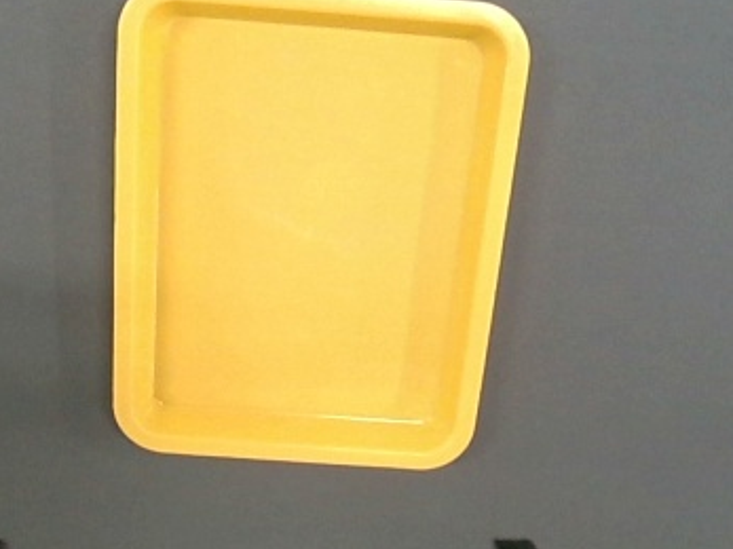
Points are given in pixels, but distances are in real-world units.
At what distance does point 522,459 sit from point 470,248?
0.182m

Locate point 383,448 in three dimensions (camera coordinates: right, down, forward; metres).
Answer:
(0.012, 0.131, 0.617)

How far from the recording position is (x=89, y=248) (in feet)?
1.888

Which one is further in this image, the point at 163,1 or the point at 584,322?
the point at 584,322

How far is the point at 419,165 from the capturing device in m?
0.578

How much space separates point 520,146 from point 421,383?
0.188 metres

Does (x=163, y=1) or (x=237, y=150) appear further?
(x=237, y=150)

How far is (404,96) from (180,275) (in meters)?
0.203

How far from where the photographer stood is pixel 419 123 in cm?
57.0

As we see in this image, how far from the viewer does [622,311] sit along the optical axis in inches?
24.58

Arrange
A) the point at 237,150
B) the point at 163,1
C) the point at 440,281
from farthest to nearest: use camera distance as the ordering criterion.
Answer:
the point at 440,281 > the point at 237,150 > the point at 163,1

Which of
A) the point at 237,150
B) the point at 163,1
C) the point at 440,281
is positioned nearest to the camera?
the point at 163,1

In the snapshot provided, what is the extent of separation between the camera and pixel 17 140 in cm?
55.1

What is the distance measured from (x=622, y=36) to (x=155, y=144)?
12.77 inches

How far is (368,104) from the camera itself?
0.563 metres

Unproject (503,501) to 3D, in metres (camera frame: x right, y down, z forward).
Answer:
(0.108, 0.181, 0.661)

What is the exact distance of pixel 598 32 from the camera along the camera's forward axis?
1.859ft

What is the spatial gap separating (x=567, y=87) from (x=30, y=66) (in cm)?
36.7

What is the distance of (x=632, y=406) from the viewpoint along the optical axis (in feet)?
2.123

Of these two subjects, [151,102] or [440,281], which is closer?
[151,102]

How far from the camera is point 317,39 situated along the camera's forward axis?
21.59 inches

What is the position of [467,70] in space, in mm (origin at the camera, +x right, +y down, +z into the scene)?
(67, -138, 563)

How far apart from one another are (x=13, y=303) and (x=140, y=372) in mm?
108
